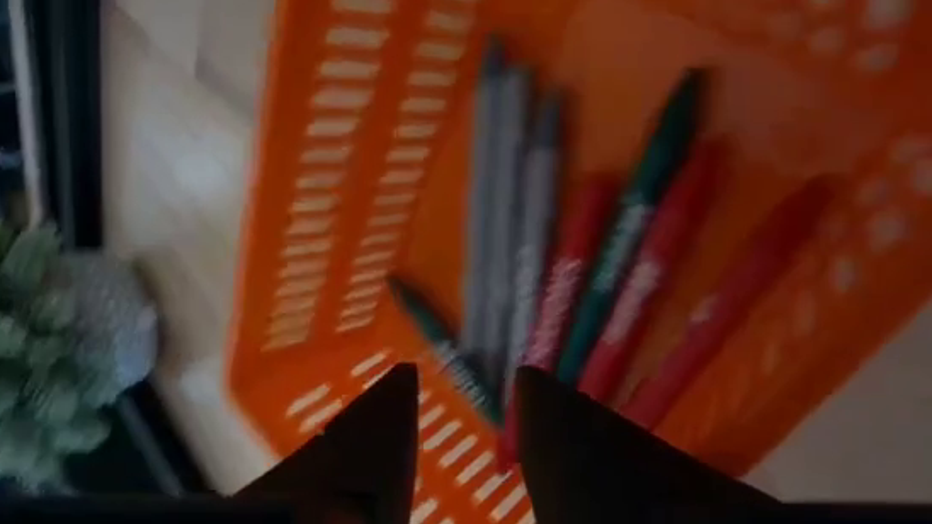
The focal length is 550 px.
Is the red crayon seen at x=766, y=256 positioned less than 4 in from the arm's fingertips?
Yes
Is the teal crayon seen at x=432, y=327 positioned less than 1 in from the arm's fingertips?
No
